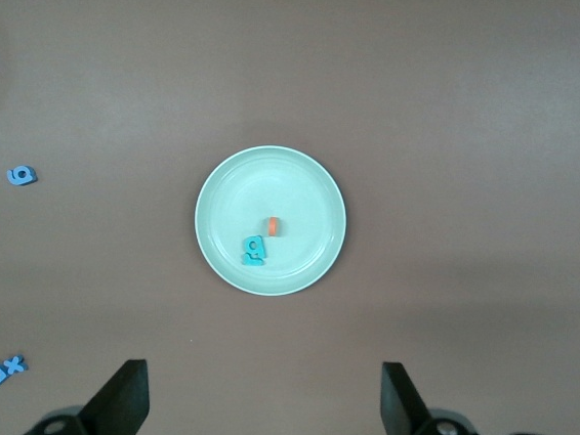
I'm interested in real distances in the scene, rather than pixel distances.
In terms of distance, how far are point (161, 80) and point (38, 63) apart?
0.167m

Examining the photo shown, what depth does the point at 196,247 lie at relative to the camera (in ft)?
1.821

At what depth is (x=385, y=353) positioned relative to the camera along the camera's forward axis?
563 millimetres

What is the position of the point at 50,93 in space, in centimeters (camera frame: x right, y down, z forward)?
(-32.2, -16.7, 53.7)

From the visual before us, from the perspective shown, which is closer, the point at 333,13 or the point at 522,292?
the point at 333,13

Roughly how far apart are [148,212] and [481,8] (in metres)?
0.515

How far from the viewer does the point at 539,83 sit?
514 millimetres

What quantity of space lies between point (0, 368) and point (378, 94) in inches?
26.36

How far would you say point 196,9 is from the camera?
0.519m

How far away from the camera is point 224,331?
1.863 ft

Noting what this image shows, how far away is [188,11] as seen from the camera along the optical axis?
1.703 feet

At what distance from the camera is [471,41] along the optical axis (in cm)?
51.1

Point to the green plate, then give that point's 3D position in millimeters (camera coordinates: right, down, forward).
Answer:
(313, 193), at (31, -31, 533)

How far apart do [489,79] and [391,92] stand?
0.419 feet

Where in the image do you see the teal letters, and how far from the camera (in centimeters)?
(254, 252), 54.2 centimeters

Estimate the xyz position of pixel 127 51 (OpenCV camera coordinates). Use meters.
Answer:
(-0.215, -0.219, 0.527)

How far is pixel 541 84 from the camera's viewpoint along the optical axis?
1.688ft
